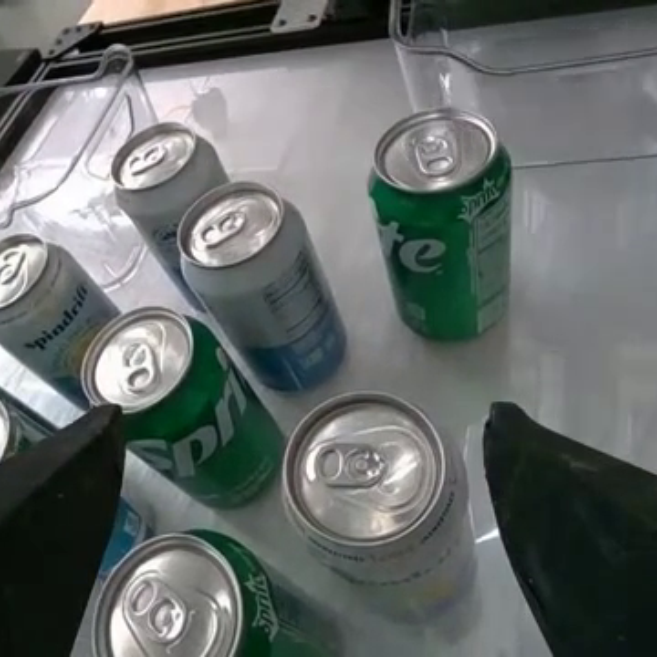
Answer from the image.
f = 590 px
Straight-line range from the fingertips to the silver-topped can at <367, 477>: 9.9 cm.
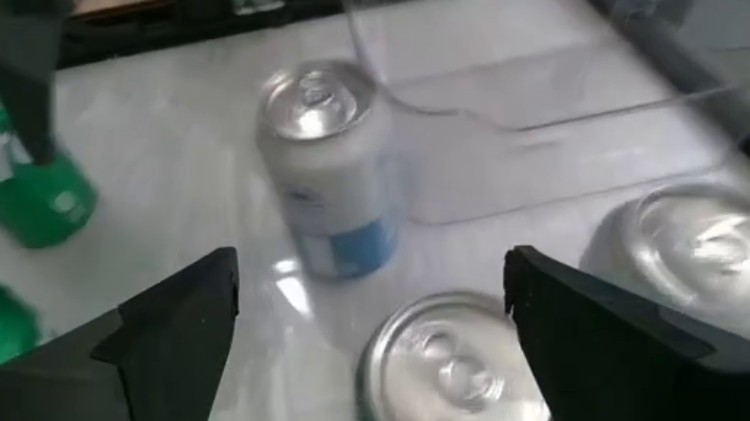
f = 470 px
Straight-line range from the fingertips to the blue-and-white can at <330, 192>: 11.2 cm.
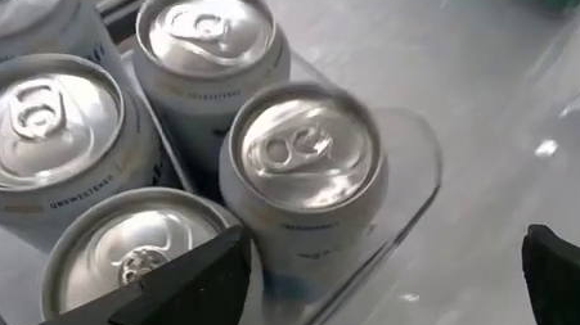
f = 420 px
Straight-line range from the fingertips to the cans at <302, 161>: 5.3 cm.
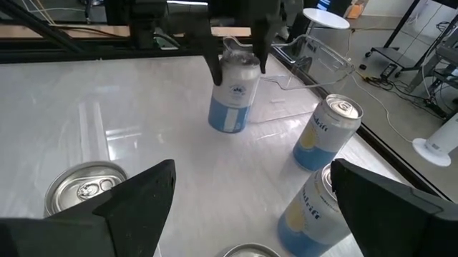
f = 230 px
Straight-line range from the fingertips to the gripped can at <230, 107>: 24.9 cm.
